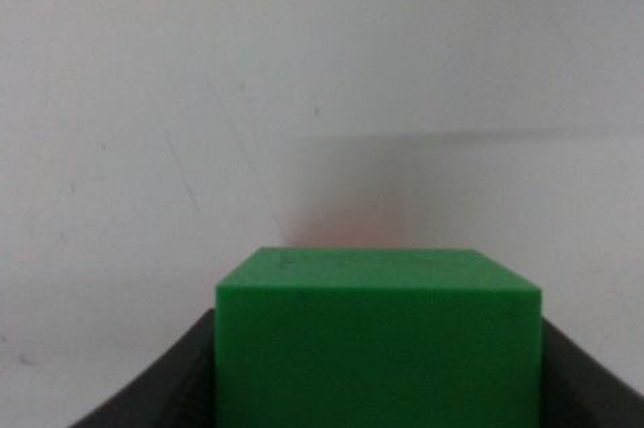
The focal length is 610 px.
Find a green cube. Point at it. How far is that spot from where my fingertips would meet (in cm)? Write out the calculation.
Where the fingertips would meet: pixel (362, 369), depth: about 11.9 cm
Green cube: pixel (377, 341), depth: about 9.9 cm
Forward = object depth - fingertip depth = 9.9 - 11.9 = -2.0 cm
Right of the fingertips: about 0.1 cm
Down from the fingertips: about -1.0 cm
Straight-line distance = sqrt(forward^2 + right^2 + down^2) = sqrt((-2.0)^2 + 0.1^2 + (-1.0)^2) = 2.2 cm
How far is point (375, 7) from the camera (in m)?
0.232
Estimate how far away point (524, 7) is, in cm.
23.1
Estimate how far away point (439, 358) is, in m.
0.099
